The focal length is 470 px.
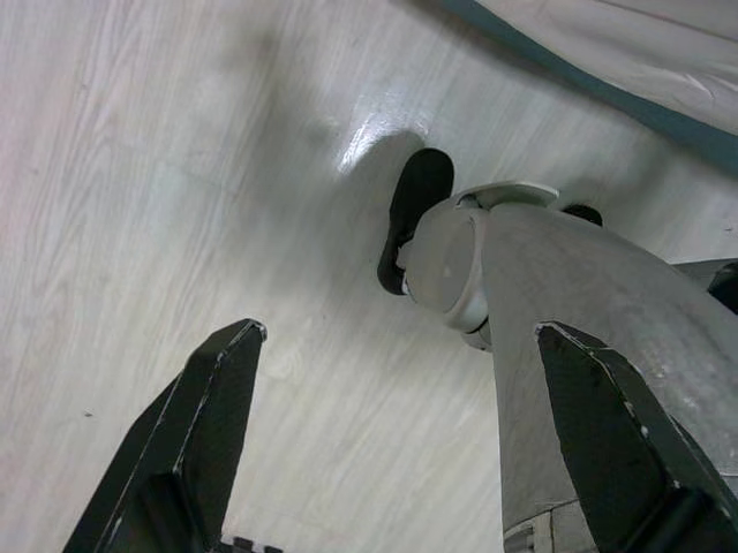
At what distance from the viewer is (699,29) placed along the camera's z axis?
26.2 cm

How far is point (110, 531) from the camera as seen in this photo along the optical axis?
0.060 meters

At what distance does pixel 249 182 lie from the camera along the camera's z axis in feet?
1.857

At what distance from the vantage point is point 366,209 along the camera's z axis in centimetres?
57.9

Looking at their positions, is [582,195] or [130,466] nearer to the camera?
[130,466]

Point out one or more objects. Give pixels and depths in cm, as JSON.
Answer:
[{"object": "pale wooden floor", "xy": [173, 173], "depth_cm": 56.2}]

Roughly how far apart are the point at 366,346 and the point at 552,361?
0.535m

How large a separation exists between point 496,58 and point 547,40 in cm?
20.2

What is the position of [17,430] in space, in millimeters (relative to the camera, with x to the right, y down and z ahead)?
(-489, 217, 646)

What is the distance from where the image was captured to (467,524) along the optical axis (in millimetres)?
731

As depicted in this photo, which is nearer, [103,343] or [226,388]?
[226,388]

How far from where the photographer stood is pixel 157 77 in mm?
535

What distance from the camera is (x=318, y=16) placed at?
52.1cm

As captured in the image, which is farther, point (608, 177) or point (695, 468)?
point (608, 177)

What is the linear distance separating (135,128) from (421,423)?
0.534 metres

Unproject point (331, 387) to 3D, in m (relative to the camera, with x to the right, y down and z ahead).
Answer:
(-0.056, 0.158, 0.649)

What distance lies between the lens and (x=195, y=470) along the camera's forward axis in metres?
0.072

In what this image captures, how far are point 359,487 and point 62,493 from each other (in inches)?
16.88
